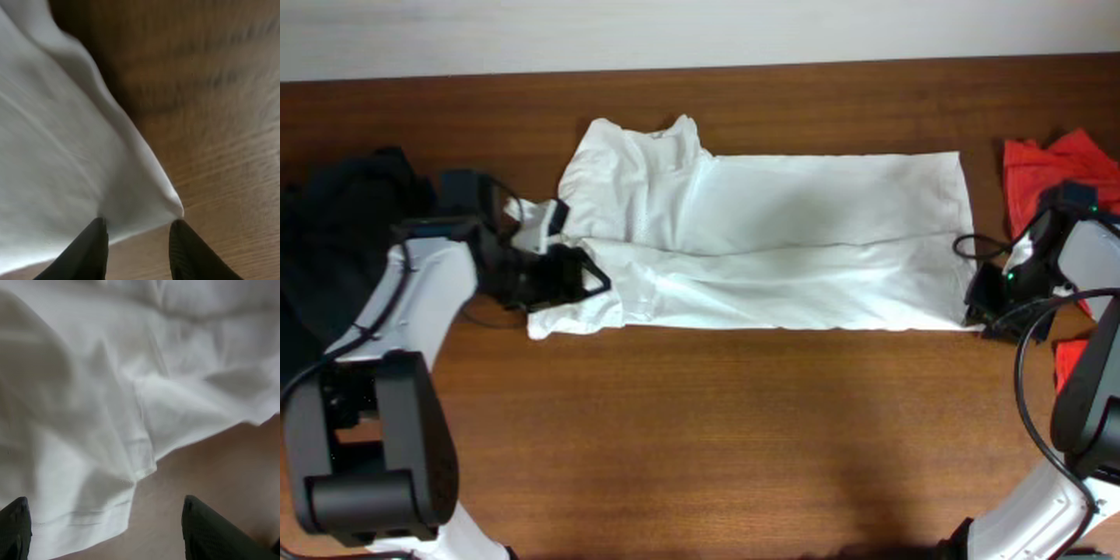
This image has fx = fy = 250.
How far forward is the shirt at (91, 483), measured from the fingertips along where the gripper points?
A) 0.15 m B) 0.03 m C) 0.07 m
=> C)
Follow the gripper's pointing line: does it get within 0.033 m of the shirt at (91, 483)?
A) Yes B) No
=> B)
